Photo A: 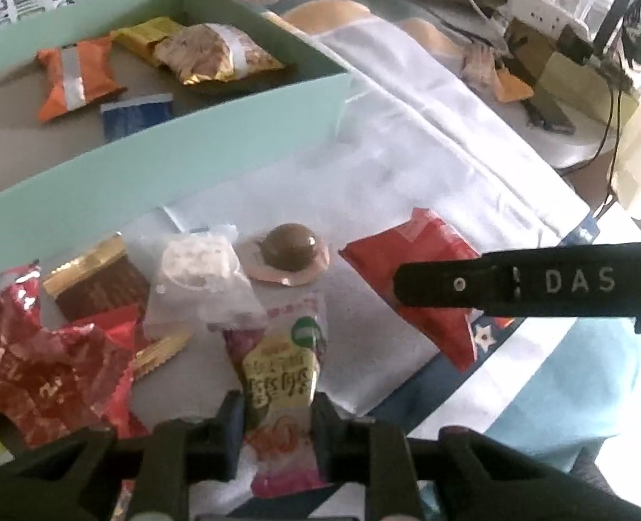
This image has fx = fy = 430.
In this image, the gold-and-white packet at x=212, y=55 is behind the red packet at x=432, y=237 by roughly 73 mm.
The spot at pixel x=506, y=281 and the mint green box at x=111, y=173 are 181 mm apart.
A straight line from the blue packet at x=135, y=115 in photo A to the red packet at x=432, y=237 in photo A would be 207 mm long.
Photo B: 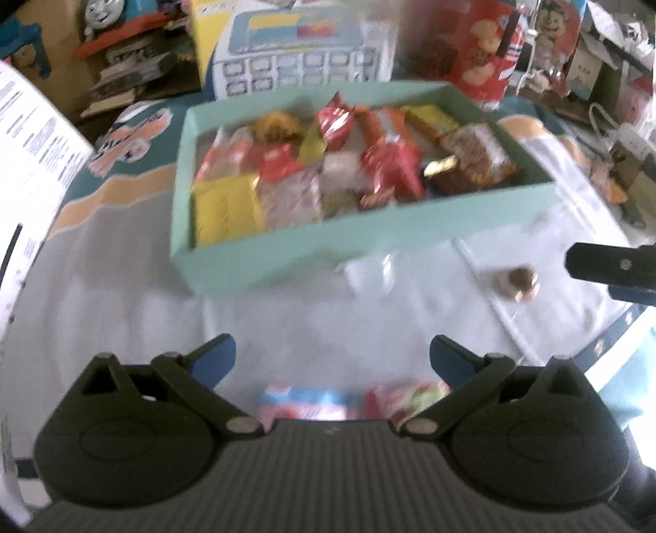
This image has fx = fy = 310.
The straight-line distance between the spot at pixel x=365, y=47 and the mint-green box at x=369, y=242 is 356 mm.
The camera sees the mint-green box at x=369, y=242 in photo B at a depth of 242 mm.
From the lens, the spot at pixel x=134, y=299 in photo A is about 188 mm away.
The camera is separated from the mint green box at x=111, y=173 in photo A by 190 mm.
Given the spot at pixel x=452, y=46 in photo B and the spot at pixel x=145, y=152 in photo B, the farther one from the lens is the spot at pixel x=452, y=46 in photo B.
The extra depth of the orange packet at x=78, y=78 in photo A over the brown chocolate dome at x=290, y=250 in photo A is 42 mm.
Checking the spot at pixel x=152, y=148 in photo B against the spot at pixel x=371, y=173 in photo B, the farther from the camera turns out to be the spot at pixel x=152, y=148 in photo B.
